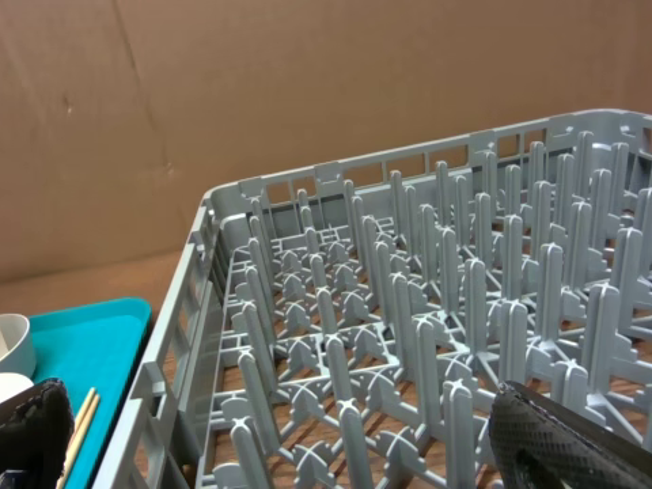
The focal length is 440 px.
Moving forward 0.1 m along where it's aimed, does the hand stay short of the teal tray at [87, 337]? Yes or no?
Yes
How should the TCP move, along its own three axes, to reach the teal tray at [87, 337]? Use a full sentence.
The hand-frame displacement from the fingertips to the teal tray at [87, 337] is 212 mm left, 223 mm down and 321 mm forward.
